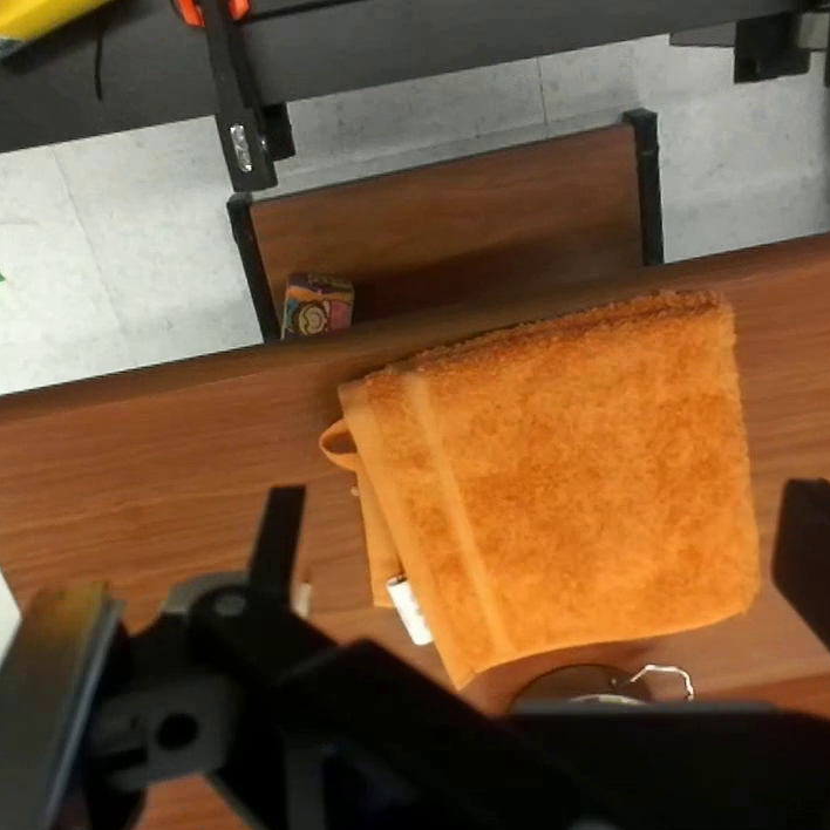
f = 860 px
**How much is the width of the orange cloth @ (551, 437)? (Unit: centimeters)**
17.6

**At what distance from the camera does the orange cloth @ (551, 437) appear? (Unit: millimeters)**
406

